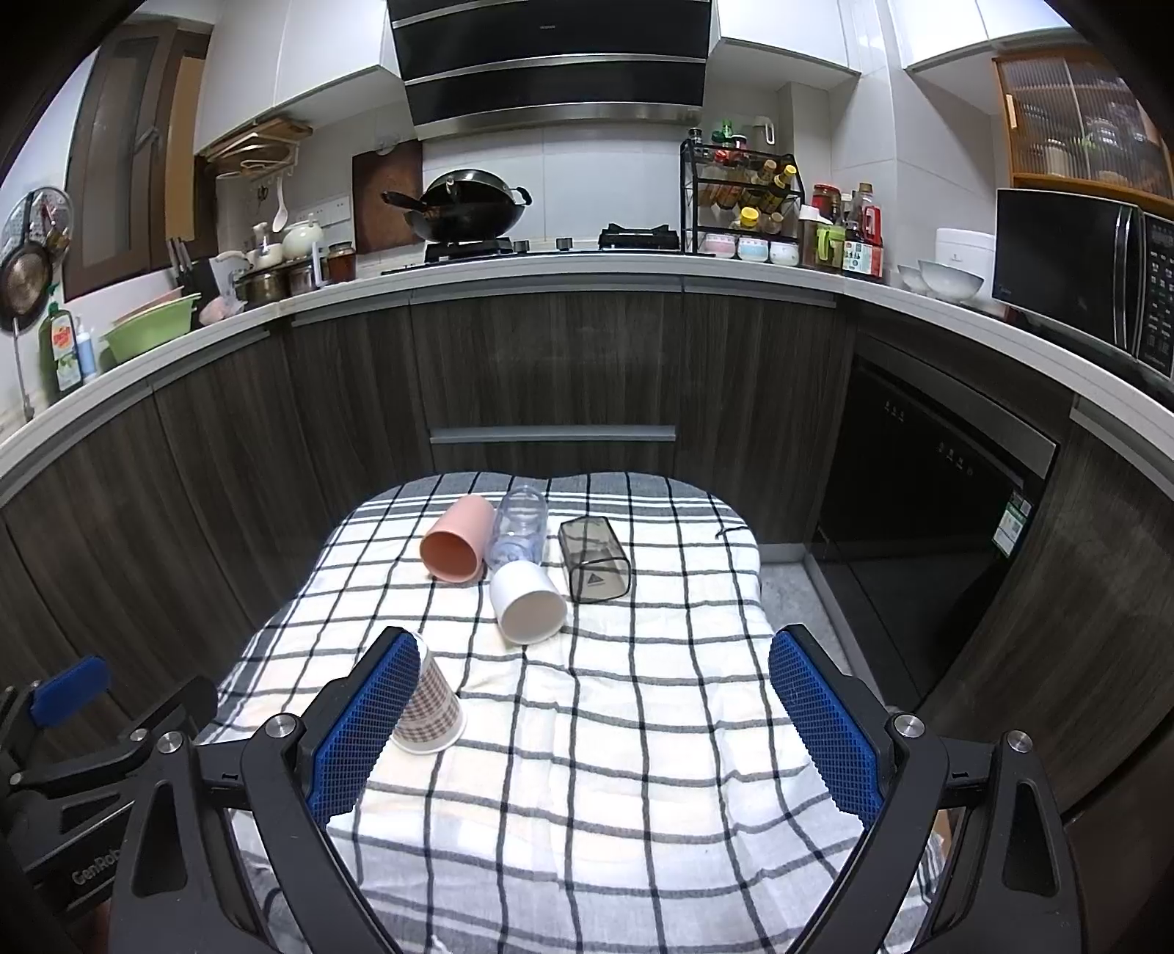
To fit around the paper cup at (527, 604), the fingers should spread 62 mm.
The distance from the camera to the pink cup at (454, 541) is 524 mm.
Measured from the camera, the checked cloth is 299 mm away.
